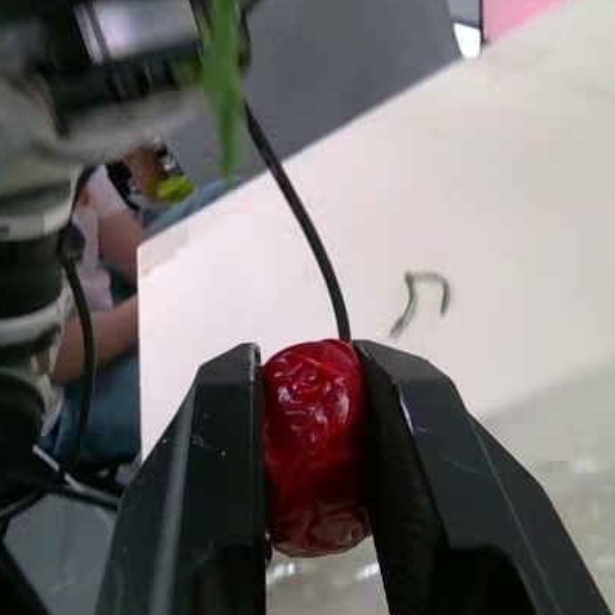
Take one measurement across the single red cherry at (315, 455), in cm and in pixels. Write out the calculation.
True span ~ 3.0 cm
Edges: (311, 343), (319, 556)
Span in the image = sqrt((319 - 311)**2 + (556 - 343)**2) = 213 px
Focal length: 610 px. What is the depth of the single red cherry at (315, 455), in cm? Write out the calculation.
Depth = focal length * true span / span in the image = 610 * 3.0 / 213 = 8.6 cm
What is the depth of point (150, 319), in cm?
49.6
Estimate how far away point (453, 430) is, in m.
0.07
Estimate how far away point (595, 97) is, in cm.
41.8
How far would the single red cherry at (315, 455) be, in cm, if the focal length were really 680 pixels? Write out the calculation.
Depth = focal length * true span / span in the image = 680 * 3.0 / 213 = 9.6 cm
